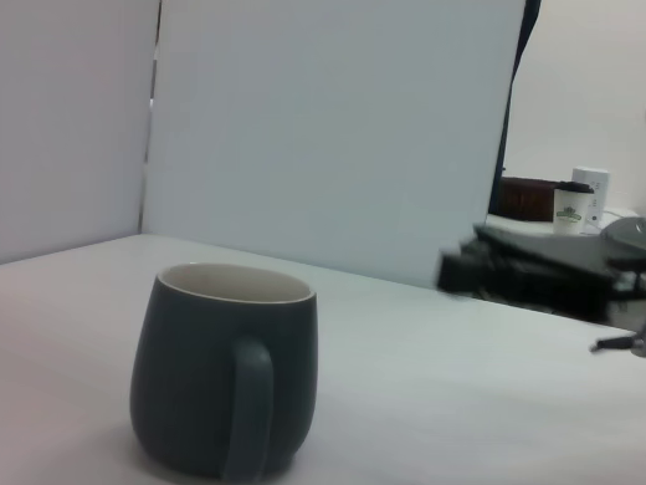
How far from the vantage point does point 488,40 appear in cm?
84.0

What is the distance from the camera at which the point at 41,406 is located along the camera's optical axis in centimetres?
46.1

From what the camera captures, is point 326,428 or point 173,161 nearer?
point 326,428

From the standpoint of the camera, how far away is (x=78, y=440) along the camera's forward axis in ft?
1.398

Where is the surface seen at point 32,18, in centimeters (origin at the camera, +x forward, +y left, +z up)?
(71.5, 26.9, 20.9)

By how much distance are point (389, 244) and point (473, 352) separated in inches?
9.95

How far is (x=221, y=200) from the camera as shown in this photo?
3.130 feet

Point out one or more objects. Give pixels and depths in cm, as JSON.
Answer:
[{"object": "cup", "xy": [225, 368], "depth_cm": 38.4}]

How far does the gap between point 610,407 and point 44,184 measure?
22.39 inches

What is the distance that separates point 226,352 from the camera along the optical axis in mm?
384

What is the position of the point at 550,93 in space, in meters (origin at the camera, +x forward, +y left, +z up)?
(1.955, -0.591, 0.386)

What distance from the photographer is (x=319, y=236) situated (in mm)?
928

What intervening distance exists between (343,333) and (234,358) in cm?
31.2

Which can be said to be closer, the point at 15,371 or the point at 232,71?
the point at 15,371

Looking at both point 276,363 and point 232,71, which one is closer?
point 276,363

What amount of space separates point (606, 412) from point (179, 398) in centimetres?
34.5

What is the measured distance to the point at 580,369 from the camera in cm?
66.6

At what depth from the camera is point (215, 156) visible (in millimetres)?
946
